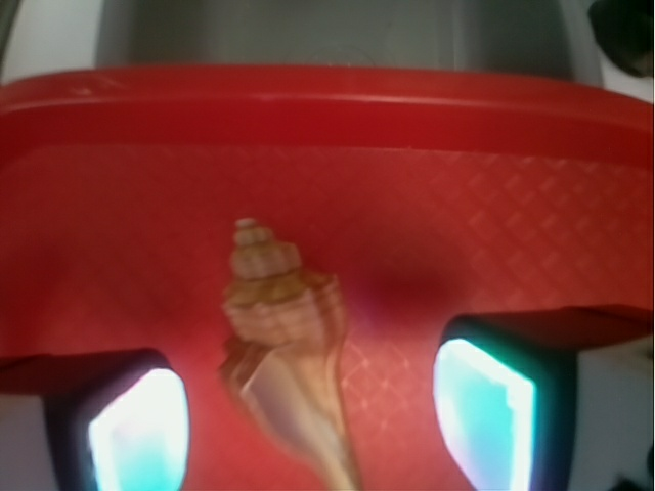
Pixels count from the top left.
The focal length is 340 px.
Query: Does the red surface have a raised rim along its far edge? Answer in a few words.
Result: Yes, it does.
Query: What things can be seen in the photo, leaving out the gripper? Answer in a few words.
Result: A spiral seashell, a red tray, and a dark object in the top right corner
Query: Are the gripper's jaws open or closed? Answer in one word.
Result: Open
Query: The point at (495,35) is how far from the camera, in inches?
Result: Estimated at 5.2 inches.
Query: Report the depth value at the point at (453,179). Report lengths in inches.
Result: It's about 3.9 inches away.
Query: Hey, which is nearer the camera, the point at (441,140) or the shell at (278,352)?
Result: The shell at (278,352) sits closer.
